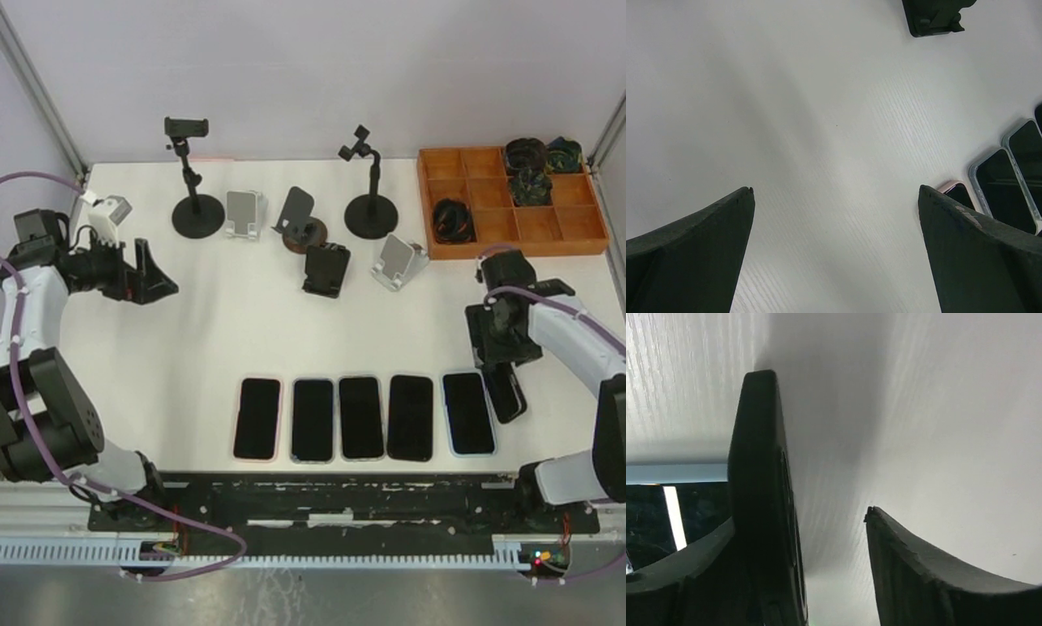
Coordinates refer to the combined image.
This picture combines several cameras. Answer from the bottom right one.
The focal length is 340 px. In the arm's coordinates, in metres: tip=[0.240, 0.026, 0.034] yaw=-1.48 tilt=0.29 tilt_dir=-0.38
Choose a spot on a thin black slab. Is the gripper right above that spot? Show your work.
Thin black slab: at (754, 443)
Spot straight below the gripper: (803, 475)
Offset right in the picture ≈ -0.019 m
Offset up in the picture ≈ 0.054 m
Picture right, in the arm's axes = (cos(yaw), sin(yaw)) = (cos(-1.48), sin(-1.48)) = (0.091, -0.996)
Picture up, in the arm's axes = (-sin(yaw), cos(yaw)) = (0.996, 0.091)
Move = offset right · picture right + offset up · picture up = -0.019 · (0.091, -0.996) + 0.054 · (0.996, 0.091) = (0.052, 0.024) m
Goal = tip + move = (0.240, 0.026) + (0.052, 0.024) = (0.292, 0.050) m
Length of the move = √(0.052² + 0.024²) = 0.057 m
Lined up (within 0.02 m)? 0.057 ≥ 0.02, so no
